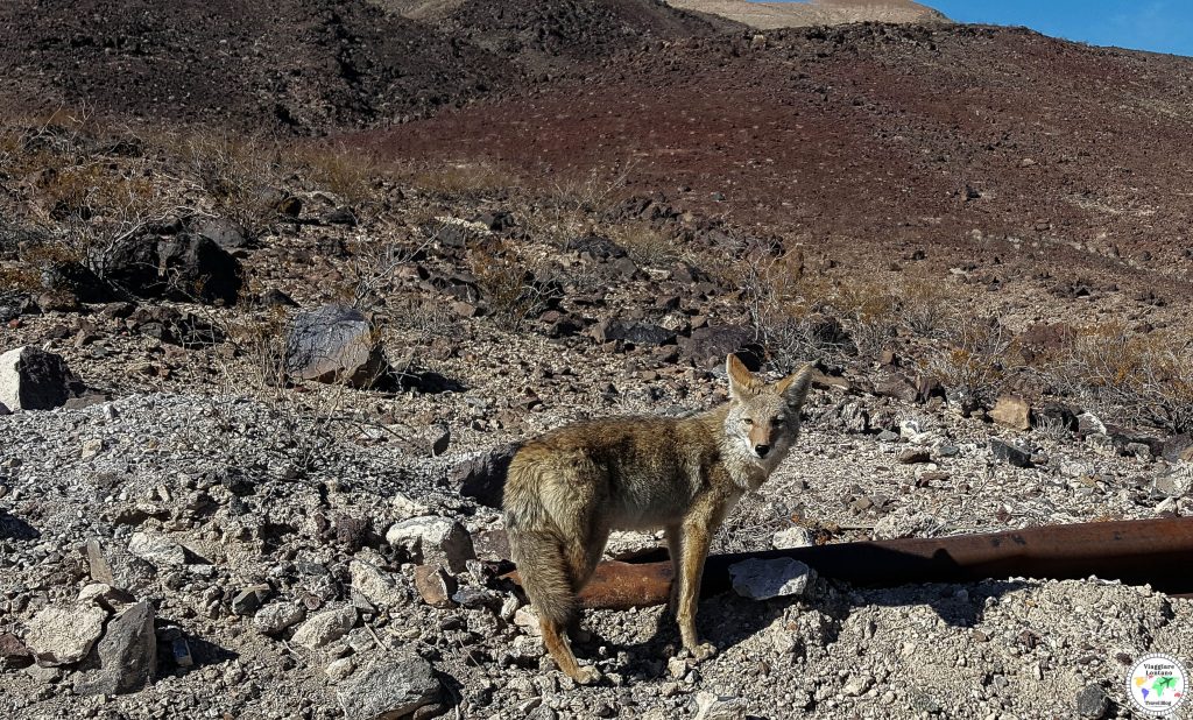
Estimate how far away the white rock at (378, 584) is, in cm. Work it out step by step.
Edges: (350, 561), (401, 606)
True size ~ 29.8 cm
Size in the image = sqrt((401 - 350)**2 + (606 - 561)**2) = 68 px
Focal length ~ 960 px
Depth = focal length * true size / size in the image = 960 * 29.8 / 68 = 420.7 cm
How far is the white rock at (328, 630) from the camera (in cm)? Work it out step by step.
Edges: (291, 642), (357, 610)
True size ~ 30.2 cm
Size in the image = sqrt((357 - 291)**2 + (642 - 610)**2) = 73 px
Depth = focal length * true size / size in the image = 960 * 30.2 / 73 = 397.2 cm
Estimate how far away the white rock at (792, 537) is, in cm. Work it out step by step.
Edges: (771, 543), (813, 538)
True size ~ 24.1 cm
Size in the image = sqrt((813 - 771)**2 + (543 - 538)**2) = 42 px
Depth = focal length * true size / size in the image = 960 * 24.1 / 42 = 550.9 cm
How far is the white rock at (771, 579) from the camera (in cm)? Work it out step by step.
Edges: (729, 578), (814, 577)
True size ~ 37.7 cm
Size in the image = sqrt((814 - 729)**2 + (578 - 577)**2) = 85 px
Depth = focal length * true size / size in the image = 960 * 37.7 / 85 = 425.8 cm
